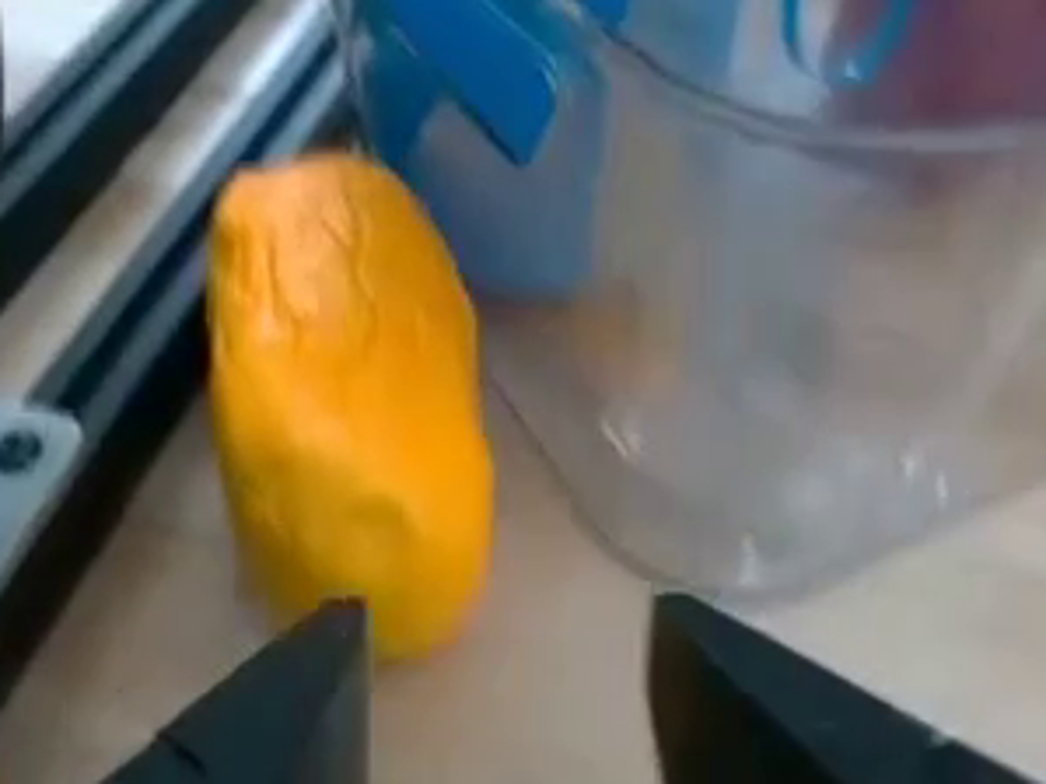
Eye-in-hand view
Q: open gripper how much for the orange-yellow fruit?
A: ~4.3 centimetres.
Q: what is distance of the orange-yellow fruit to the camera
A: ~17.8 centimetres.
